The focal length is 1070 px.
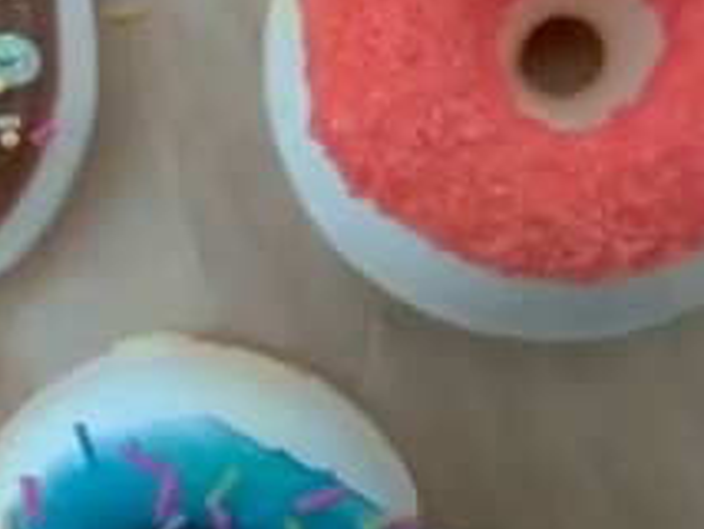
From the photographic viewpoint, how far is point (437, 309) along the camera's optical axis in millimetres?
97

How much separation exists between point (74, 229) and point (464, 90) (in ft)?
0.149

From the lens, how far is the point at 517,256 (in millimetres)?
91

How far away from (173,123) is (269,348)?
0.026 m

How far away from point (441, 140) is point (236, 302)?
32 millimetres

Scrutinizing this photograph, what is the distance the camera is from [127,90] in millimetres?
113

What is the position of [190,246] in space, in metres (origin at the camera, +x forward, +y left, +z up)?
(0.112, 0.017, 0.002)

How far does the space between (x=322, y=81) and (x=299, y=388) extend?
27 millimetres

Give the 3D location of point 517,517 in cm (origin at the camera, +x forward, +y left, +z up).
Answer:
(10.9, -1.6, -2.6)

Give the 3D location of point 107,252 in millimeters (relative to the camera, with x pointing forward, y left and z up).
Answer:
(113, 26, 1)

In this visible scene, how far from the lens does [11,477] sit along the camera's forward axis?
3.70 inches

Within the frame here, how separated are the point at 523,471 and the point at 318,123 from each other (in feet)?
0.137

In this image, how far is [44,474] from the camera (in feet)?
0.302

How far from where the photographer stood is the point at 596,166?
0.091 m

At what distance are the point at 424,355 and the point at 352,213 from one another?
23mm

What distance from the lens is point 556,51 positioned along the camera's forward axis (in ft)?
0.319

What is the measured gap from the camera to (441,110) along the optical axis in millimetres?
91

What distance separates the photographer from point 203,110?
4.43 inches
